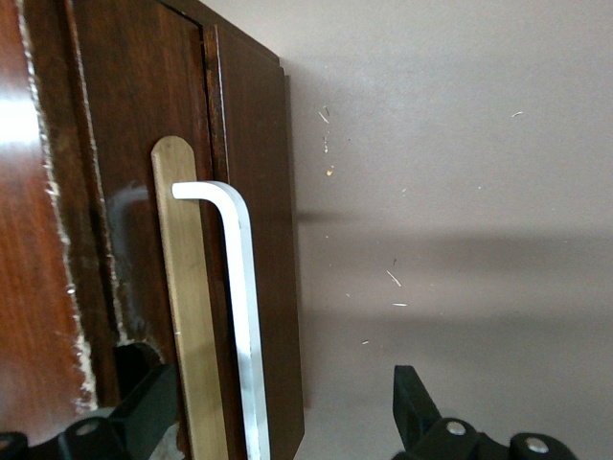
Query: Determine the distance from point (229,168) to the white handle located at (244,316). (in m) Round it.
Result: It comes to 0.09 metres.
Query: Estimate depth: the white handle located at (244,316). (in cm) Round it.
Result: 17 centimetres.
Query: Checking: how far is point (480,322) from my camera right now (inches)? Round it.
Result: 11 inches, roughly.
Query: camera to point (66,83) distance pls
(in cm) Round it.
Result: Looks like 12 centimetres.
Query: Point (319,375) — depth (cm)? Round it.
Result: It's roughly 34 centimetres from the lens.
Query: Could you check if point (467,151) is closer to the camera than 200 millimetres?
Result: nope
